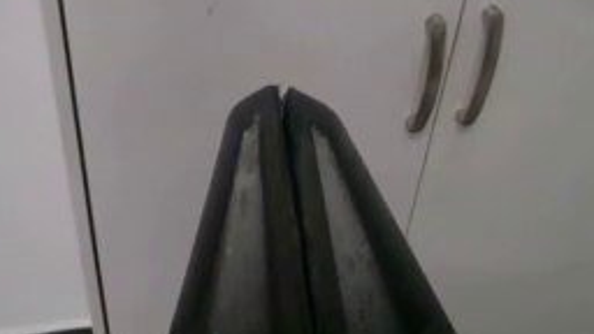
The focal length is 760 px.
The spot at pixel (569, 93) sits 60.7 cm from the camera.
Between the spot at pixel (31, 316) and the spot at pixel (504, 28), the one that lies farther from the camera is the spot at pixel (31, 316).
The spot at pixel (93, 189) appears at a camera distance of 52.3 cm.
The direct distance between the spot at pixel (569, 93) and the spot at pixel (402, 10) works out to 17.8 cm.
